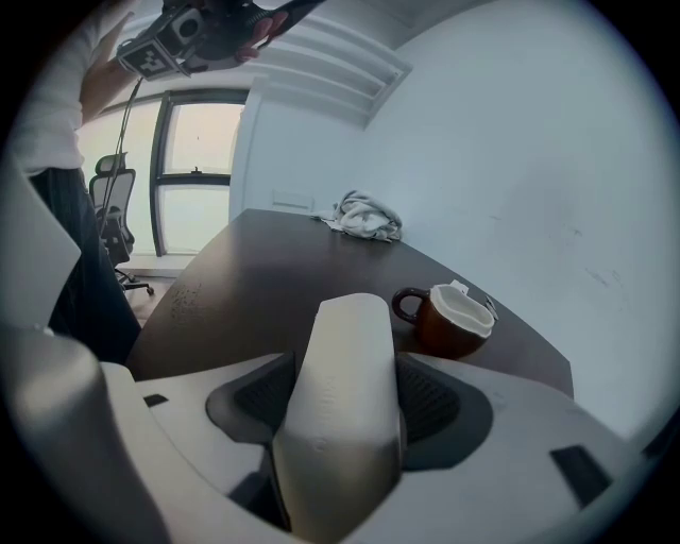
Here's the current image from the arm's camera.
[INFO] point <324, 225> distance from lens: 0.786 m
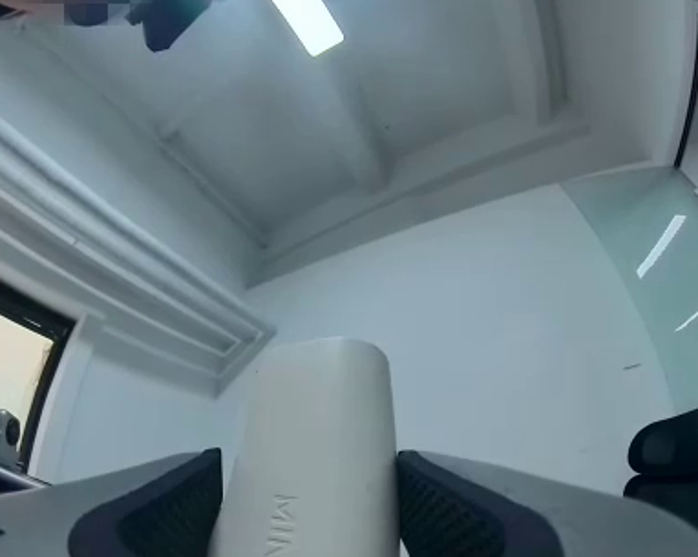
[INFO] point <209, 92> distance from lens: 1.937 m
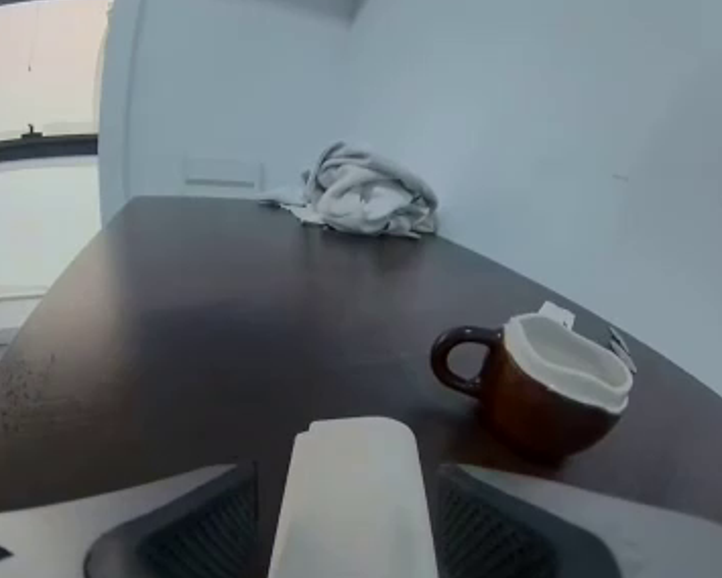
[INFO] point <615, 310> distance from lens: 0.514 m
